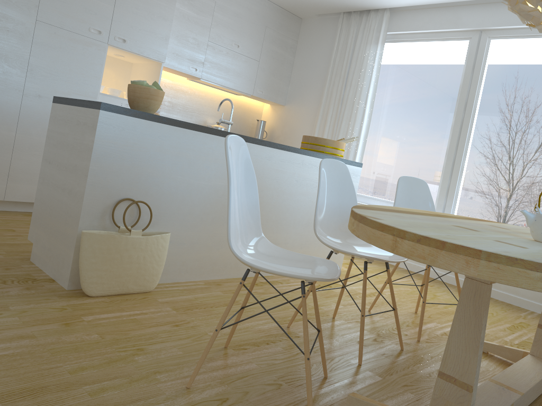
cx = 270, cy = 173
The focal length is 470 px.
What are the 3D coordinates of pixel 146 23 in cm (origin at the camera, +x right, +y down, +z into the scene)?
(-116, -139, 434)

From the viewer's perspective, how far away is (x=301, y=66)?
237 inches

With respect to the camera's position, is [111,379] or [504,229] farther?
[504,229]

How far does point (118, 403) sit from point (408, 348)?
1.57m

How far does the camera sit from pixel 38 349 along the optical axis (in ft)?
5.54

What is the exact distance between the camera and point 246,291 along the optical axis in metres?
2.91

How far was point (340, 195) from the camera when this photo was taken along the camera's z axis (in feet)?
8.54

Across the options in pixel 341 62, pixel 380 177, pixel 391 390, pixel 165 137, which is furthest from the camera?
pixel 341 62

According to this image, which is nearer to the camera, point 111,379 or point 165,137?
point 111,379

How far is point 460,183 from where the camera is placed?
4.56 metres

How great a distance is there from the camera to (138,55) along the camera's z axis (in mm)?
4357

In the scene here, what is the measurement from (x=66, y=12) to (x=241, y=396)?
3410 millimetres

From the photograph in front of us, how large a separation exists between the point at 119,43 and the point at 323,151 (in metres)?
2.07

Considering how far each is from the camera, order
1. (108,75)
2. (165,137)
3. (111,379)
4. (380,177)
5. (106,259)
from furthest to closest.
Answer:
(380,177) → (108,75) → (165,137) → (106,259) → (111,379)

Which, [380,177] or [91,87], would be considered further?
[380,177]

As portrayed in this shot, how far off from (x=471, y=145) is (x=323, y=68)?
2.06 m

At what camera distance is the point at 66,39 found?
12.7 feet

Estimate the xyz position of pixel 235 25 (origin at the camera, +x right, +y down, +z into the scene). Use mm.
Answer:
(-407, -1693, 5340)

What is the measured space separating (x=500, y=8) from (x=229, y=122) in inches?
121

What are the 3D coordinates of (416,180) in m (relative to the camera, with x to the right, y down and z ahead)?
(0.97, 0.04, 3.13)

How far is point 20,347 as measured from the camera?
1.68 metres

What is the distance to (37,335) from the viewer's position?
179cm

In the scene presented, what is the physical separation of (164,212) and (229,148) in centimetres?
110
